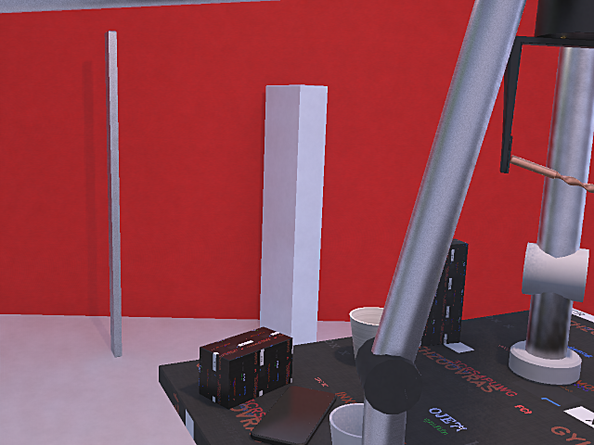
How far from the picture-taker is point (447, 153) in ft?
1.717

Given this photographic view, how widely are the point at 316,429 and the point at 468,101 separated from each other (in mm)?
484

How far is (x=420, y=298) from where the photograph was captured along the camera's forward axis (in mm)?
543

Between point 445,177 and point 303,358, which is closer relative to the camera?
point 445,177

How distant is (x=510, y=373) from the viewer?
1017mm

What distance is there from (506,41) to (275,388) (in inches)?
23.93

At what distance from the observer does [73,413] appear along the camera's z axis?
2.597 meters

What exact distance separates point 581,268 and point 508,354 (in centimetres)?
22.8

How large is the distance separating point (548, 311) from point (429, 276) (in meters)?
0.525

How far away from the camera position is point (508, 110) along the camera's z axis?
578 millimetres

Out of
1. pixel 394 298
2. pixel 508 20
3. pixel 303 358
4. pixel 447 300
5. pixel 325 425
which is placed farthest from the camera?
pixel 447 300

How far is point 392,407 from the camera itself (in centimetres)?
55.2

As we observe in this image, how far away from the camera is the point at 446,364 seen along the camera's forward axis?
104.0 centimetres

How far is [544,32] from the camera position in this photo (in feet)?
1.831

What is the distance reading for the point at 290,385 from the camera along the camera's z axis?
94.4 cm

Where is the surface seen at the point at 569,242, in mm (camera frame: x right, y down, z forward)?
(415, 30, 958)

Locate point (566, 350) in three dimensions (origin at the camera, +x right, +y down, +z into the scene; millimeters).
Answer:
(428, 204, 997)

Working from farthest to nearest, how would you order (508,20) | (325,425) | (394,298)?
(325,425) > (394,298) > (508,20)

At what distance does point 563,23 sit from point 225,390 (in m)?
0.610

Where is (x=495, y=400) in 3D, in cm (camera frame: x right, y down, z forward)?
(29.0, 26.0, 92.0)

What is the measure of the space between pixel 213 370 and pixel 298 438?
16.5cm

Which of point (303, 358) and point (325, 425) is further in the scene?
point (303, 358)
